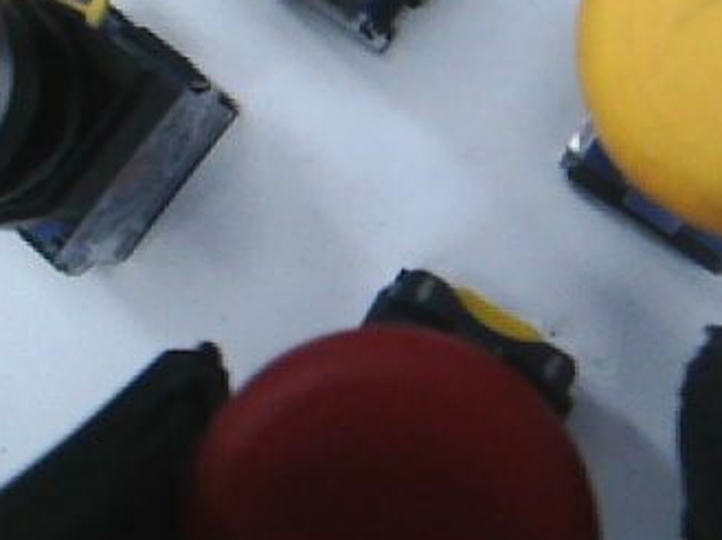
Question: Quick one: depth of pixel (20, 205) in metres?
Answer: The depth is 0.148 m.

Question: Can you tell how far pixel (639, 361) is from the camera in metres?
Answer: The depth is 0.167 m.

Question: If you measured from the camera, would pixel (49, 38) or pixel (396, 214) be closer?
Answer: Pixel (49, 38).

